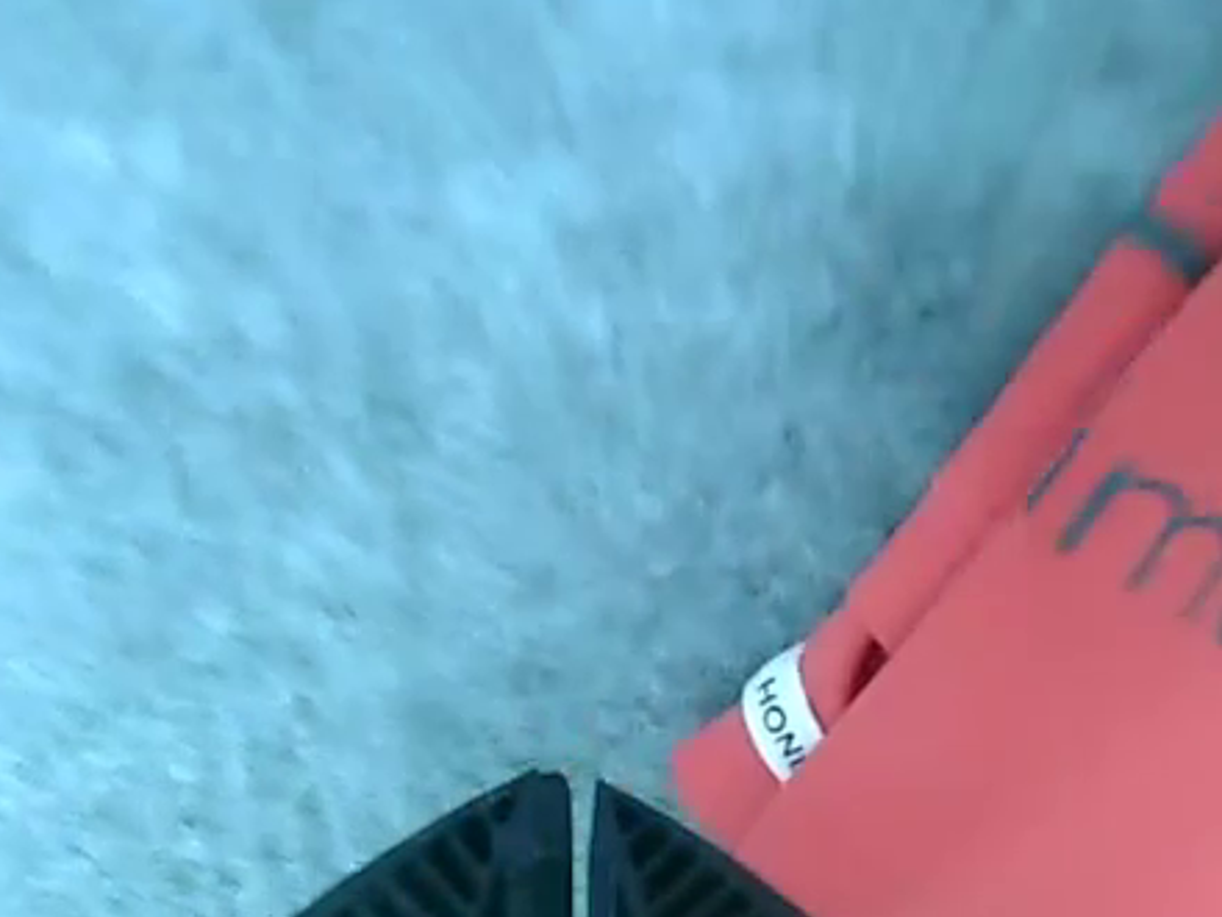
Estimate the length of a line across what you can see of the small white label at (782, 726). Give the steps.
Real size ≈ 1.5 cm
Edges: (769, 663), (793, 774)
Size in the image = √((793 - 769)² + (774 - 663)²) = 114 px
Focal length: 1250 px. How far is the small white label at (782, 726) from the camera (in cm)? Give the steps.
Depth = focal length · real size / size in the image = 1250 · 1.5 / 114 = 16.4 cm
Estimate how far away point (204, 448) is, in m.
0.169
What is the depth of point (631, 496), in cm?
16.8
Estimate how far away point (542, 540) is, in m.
0.172
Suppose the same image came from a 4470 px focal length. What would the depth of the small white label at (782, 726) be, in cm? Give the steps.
Depth = focal length · real size / size in the image = 4470 · 1.5 / 114 = 58.8 cm
